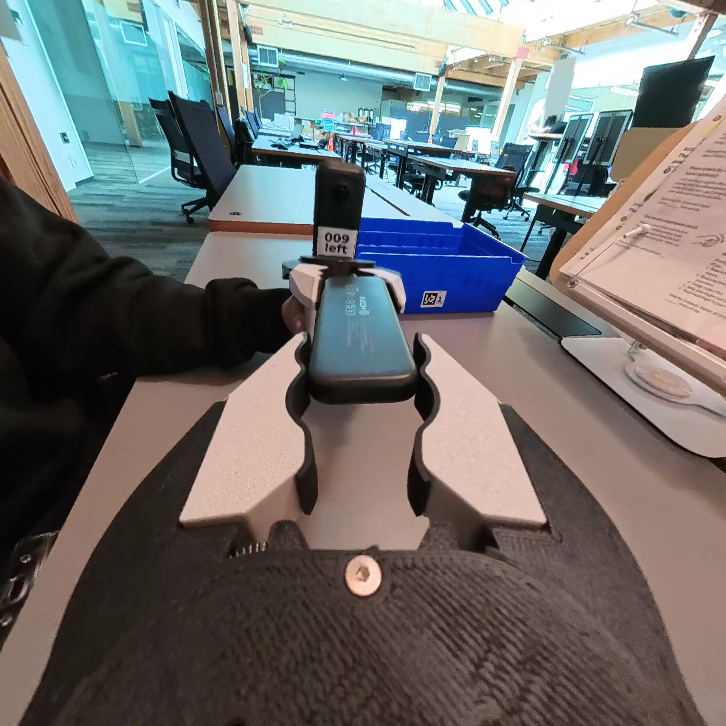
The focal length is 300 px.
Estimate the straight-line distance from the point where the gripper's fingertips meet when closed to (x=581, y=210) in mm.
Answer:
2138

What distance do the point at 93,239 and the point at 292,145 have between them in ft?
11.188

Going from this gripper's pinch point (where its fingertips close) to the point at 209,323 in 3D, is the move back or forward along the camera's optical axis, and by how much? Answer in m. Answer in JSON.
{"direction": "forward", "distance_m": 0.178}

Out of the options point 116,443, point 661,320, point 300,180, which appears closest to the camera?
point 116,443

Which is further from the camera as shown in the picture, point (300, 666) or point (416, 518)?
point (416, 518)

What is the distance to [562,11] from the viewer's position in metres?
4.886

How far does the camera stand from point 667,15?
4.544 meters

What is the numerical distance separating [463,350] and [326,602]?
42.7 centimetres

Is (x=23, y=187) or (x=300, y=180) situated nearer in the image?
(x=23, y=187)

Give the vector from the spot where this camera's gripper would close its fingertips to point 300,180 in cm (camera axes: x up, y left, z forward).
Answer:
(83.0, 29.1, 125.6)

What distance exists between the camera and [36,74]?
3.264 m

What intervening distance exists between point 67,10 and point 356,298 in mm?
6265

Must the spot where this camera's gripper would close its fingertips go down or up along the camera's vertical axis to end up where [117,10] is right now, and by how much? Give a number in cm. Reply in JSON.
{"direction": "up", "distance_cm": 463.0}

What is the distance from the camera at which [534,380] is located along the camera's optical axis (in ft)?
1.317

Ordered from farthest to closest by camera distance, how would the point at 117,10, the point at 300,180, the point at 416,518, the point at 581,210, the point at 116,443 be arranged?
the point at 117,10
the point at 581,210
the point at 300,180
the point at 116,443
the point at 416,518

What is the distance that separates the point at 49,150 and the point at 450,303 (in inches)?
203.88

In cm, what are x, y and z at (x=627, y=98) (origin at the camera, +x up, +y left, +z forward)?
(408.5, -407.9, 470.4)

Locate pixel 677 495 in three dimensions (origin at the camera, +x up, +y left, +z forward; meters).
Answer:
(-0.122, -0.290, 0.281)

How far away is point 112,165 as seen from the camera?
175.83 inches

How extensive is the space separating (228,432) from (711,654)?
1.054 feet

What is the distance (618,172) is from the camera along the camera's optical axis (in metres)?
1.617

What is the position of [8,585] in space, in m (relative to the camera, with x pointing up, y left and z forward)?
(-0.153, 0.244, 0.210)

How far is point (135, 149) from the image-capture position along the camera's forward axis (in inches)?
181.18

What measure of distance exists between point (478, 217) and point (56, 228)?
4.295 metres

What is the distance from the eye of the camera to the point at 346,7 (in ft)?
15.902

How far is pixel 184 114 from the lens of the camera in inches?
41.24

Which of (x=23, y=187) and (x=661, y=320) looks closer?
(x=661, y=320)
